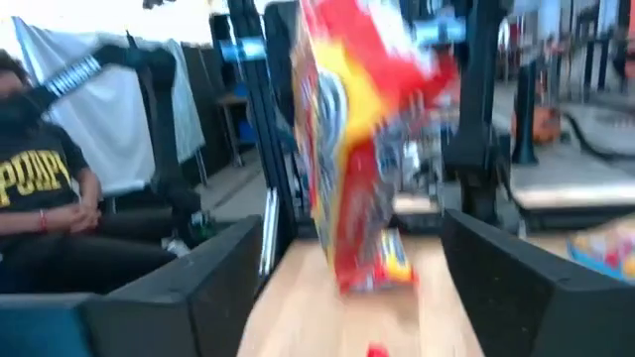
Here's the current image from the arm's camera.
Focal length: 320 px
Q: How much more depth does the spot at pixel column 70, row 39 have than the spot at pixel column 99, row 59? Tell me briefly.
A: 139.6 cm.
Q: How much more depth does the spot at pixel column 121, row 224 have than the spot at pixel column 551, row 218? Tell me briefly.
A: 71.2 cm.
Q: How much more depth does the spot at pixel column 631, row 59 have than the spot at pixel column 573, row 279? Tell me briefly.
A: 338.0 cm.
